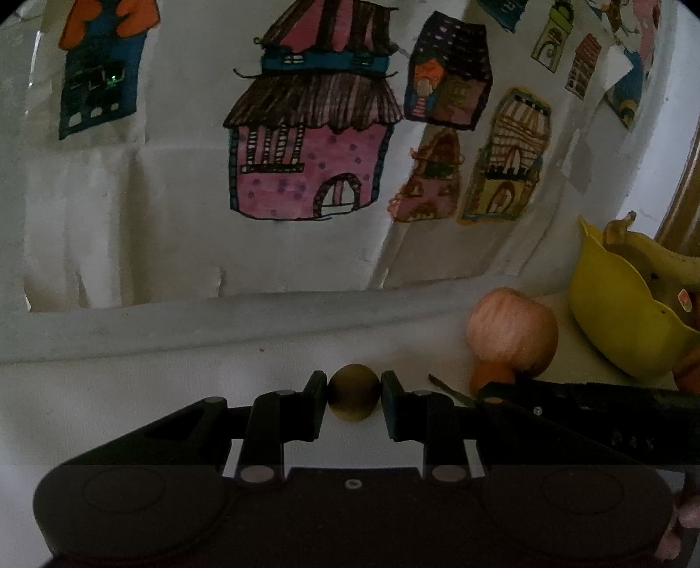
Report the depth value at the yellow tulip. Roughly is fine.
not in the image
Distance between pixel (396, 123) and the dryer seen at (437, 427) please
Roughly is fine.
not found
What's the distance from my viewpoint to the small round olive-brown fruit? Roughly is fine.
0.14 metres
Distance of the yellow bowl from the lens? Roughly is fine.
0.23 metres
